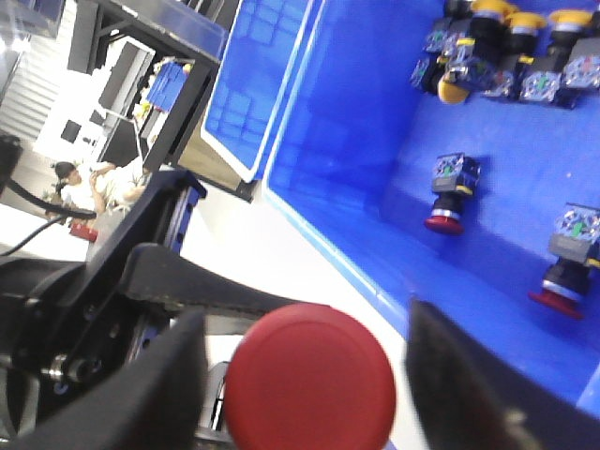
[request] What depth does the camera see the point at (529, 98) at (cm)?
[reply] ~40.2 cm.
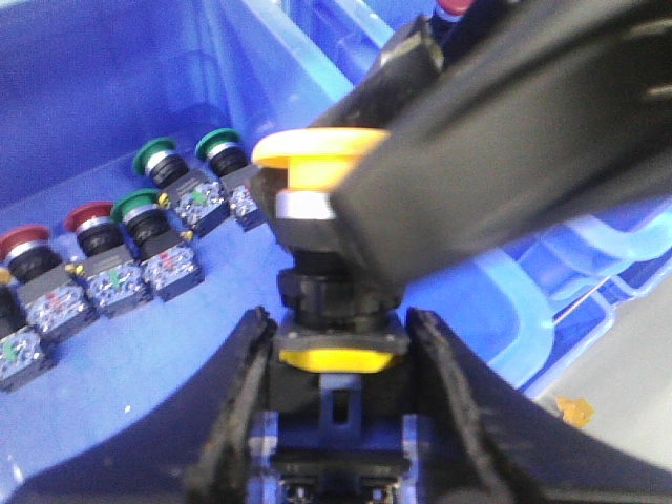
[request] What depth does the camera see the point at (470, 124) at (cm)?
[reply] ~8.4 cm.
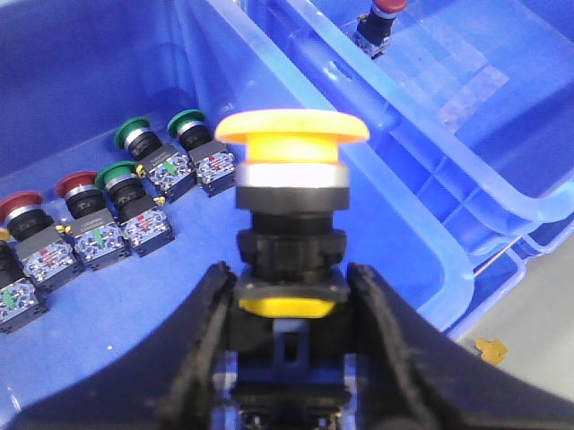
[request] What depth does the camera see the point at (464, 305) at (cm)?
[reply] ~21.6 cm.
